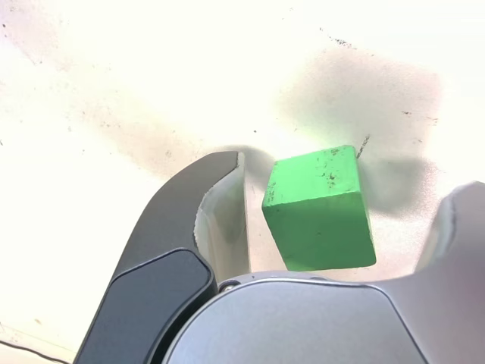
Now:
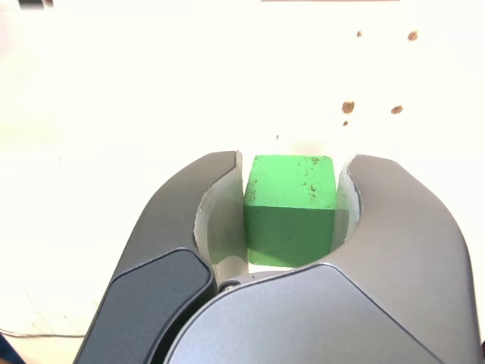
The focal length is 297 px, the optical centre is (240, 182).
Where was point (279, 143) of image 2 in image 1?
hidden
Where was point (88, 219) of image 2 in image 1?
[36, 227]
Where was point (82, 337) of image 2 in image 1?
[16, 347]
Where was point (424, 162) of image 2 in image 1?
out of view
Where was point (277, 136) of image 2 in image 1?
hidden
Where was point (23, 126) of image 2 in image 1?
out of view
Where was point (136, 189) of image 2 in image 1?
[110, 210]
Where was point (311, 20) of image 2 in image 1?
out of view
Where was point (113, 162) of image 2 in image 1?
[80, 163]
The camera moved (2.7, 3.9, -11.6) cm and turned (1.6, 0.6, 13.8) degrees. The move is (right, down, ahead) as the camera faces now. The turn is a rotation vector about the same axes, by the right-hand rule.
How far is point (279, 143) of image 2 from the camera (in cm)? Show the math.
In image 1: hidden, so can't triangulate
Depth by eye ≈ 27.6 cm
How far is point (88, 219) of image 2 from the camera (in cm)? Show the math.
In image 1: (36, 227)
Lens distortion: small
Corrected for the turn = (36, 227) rotated by (-1.6, -0.6, -13.8) degrees = (48, 284)
Shift in y = 284 - 219 = 65 px
Pixels from centre = 284 - 182 = 102 px
Depth = (focal length × move down - pixels from centre × move ahead) / shift = (297 × 3.9 - 102 × (-11.6)) / 65 = (1158.3 - (-1183.2)) / 65 = 2341.5 / 65 = 36.0 cm
